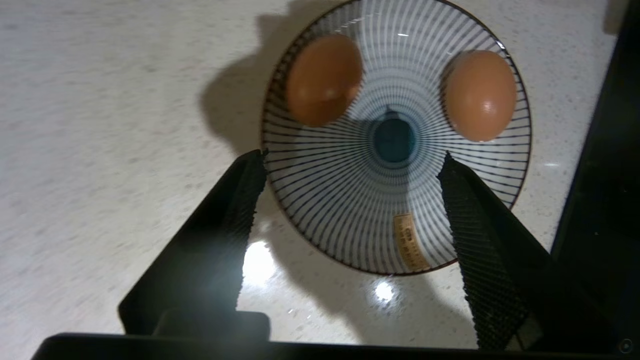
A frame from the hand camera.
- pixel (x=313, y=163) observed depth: 8.2 inches
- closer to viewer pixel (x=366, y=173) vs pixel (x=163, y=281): pixel (x=163, y=281)
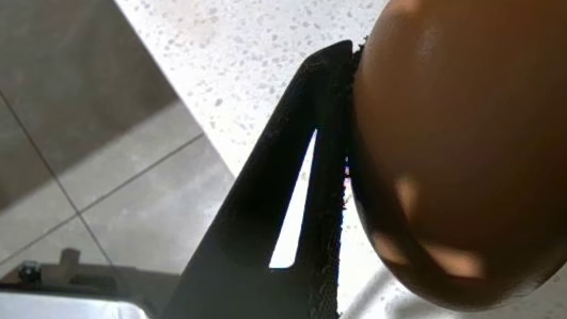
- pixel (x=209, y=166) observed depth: 48.7 inches
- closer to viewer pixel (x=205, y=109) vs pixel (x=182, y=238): pixel (x=205, y=109)
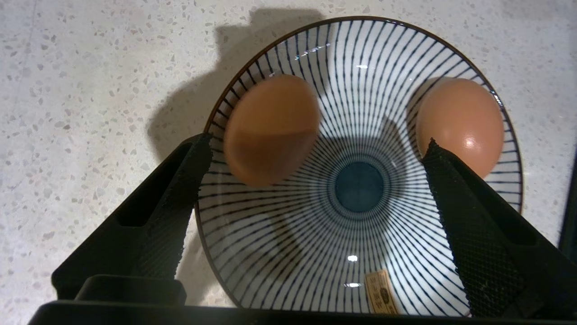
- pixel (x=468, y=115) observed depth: 5.4 inches
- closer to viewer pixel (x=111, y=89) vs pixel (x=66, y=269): pixel (x=66, y=269)
